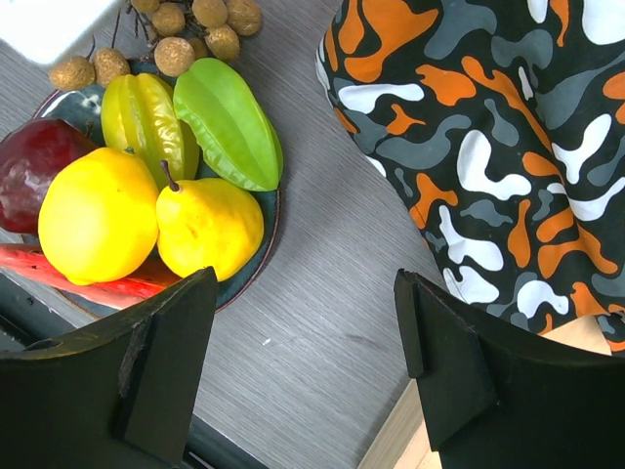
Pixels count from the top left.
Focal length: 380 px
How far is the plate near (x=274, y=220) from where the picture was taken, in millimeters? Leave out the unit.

300

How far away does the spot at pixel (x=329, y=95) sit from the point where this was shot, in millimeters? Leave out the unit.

295

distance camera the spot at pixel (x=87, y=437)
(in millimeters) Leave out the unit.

68

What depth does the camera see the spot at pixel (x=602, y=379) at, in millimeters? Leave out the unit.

47

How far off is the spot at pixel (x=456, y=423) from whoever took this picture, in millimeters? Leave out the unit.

94

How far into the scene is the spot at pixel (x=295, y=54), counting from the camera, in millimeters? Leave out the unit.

313

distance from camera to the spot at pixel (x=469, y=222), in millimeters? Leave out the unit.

267

